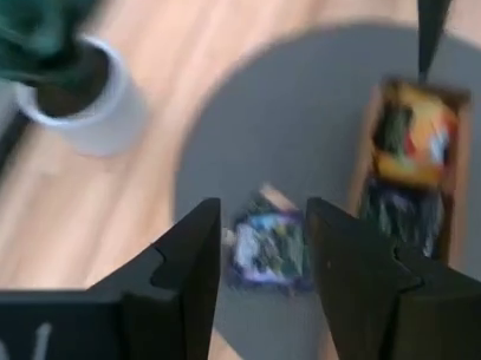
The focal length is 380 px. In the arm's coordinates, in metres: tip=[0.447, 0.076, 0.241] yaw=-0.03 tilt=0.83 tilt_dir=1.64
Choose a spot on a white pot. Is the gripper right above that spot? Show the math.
White pot: at (102, 129)
Spot straight below the gripper: (274, 303)
Offset right in the picture ≈ -0.145 m
Offset up in the picture ≈ 0.142 m
Picture right, in the arm's axes = (cos(yaw), sin(yaw)) = (cos(-0.03), sin(-0.03)) = (1.000, -0.030)
Picture up, in the arm's axes = (-sin(yaw), cos(yaw)) = (0.030, 1.000)
Move = offset right × picture right + offset up × picture up = -0.145 × (1.000, -0.030) + 0.142 × (0.030, 1.000) = (-0.141, 0.146) m
Goal = tip + move = (0.447, 0.076) + (-0.141, 0.146) = (0.306, 0.222) m
Length of the move = √((-0.141)² + 0.146²) = 0.203 m
Lined up (within 0.02 m)? 0.203 ≥ 0.02, so no
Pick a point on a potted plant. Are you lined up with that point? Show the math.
Potted plant: at (15, 5)
Spot straight below the gripper: (274, 303)
Offset right in the picture ≈ -0.164 m
Offset up in the picture ≈ 0.173 m
Picture right, in the arm's axes = (cos(yaw), sin(yaw)) = (cos(-0.03), sin(-0.03)) = (1.000, -0.030)
Picture up, in the arm's axes = (-sin(yaw), cos(yaw)) = (0.030, 1.000)
Move = offset right × picture right + offset up × picture up = -0.164 × (1.000, -0.030) + 0.173 × (0.030, 1.000) = (-0.159, 0.178) m
Goal = tip + move = (0.447, 0.076) + (-0.159, 0.178) = (0.288, 0.254) m
Length of the move = √((-0.159)² + 0.178²) = 0.239 m
Lined up (within 0.02 m)? 0.239 ≥ 0.02, so no
